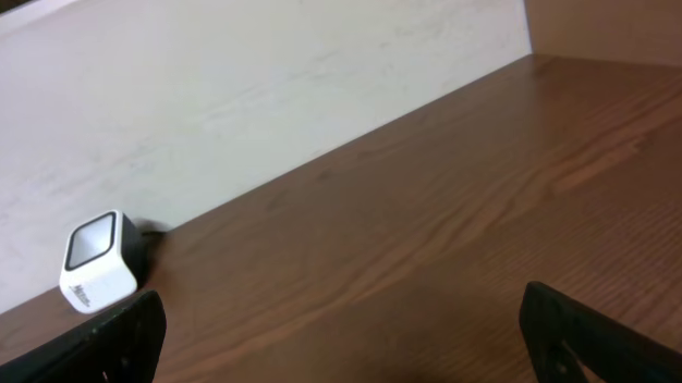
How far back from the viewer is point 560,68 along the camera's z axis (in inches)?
21.79

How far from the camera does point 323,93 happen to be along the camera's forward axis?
570 millimetres

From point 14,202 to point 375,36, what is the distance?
0.606 m

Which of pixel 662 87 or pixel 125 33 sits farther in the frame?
pixel 125 33

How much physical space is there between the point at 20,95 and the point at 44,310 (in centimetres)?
32.1

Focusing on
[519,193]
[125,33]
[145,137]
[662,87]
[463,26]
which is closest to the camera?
[519,193]

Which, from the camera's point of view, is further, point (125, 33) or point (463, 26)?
point (463, 26)

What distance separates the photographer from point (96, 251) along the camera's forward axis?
1.536 feet

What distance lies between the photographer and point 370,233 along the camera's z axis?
1.282 feet

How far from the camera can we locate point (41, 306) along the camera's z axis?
545 millimetres

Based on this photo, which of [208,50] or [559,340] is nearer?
[559,340]

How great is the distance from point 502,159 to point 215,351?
0.371m

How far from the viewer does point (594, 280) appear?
0.829 ft

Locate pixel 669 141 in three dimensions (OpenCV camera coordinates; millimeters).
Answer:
(313, -47, 338)

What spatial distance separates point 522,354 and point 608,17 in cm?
50.2

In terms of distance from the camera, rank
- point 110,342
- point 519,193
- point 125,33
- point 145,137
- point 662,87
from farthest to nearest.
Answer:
point 145,137
point 125,33
point 662,87
point 519,193
point 110,342

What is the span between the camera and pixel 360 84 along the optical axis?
57.9 cm

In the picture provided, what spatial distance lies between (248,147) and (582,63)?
53.6 centimetres

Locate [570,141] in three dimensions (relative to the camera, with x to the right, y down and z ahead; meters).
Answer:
(0.255, -0.055, 0.393)

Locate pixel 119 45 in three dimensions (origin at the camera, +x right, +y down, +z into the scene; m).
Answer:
(-0.303, -0.200, 0.474)

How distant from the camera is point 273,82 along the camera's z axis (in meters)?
0.544

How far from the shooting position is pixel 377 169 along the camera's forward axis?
50.3 centimetres

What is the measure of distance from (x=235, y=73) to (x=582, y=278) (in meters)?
0.490
